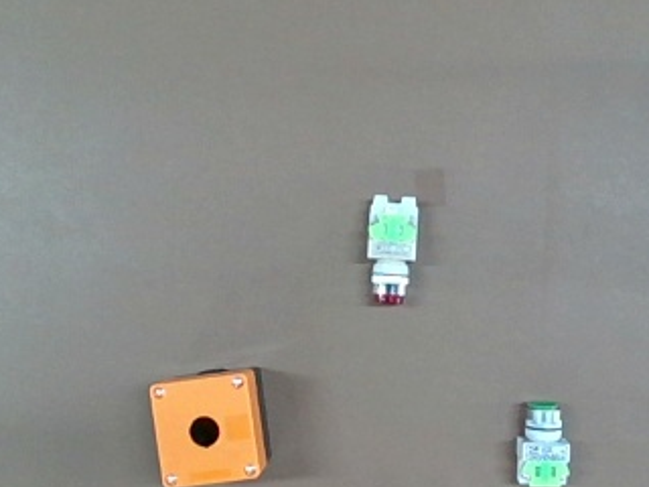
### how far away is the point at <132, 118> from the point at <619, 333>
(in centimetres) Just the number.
42.3

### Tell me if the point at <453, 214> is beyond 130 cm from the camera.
No

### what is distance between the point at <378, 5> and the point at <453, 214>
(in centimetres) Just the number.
17.5

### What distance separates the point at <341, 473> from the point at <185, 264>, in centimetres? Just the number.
20.8

